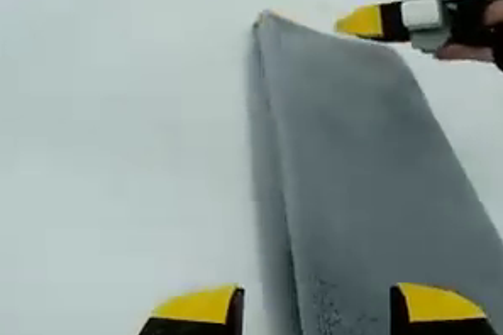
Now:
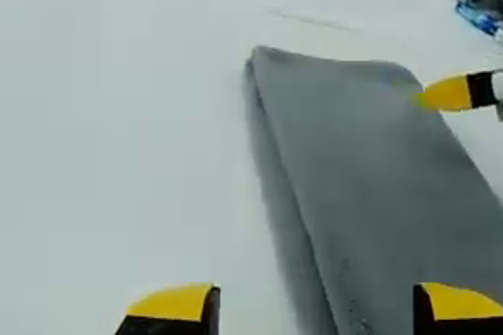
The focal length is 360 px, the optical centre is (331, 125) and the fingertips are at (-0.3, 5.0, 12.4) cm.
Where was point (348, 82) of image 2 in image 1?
[345, 54]
